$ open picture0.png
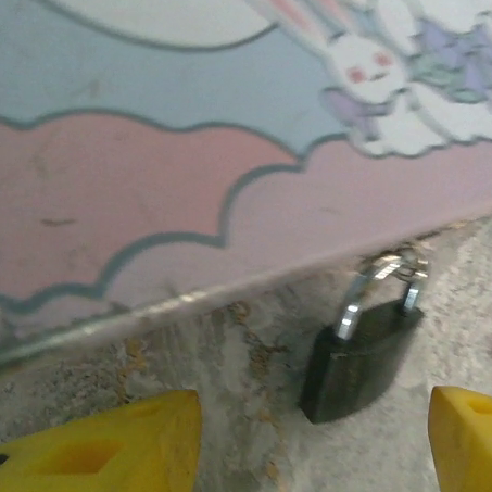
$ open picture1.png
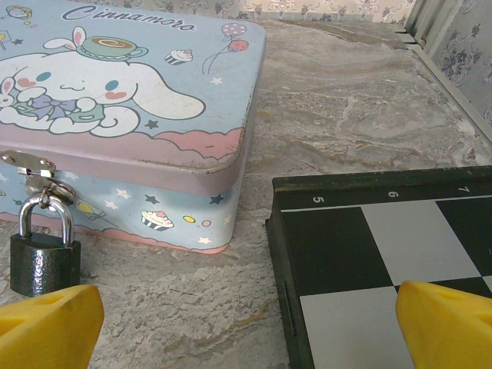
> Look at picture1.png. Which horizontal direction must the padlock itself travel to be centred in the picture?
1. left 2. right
2
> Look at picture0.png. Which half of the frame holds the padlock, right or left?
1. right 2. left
1
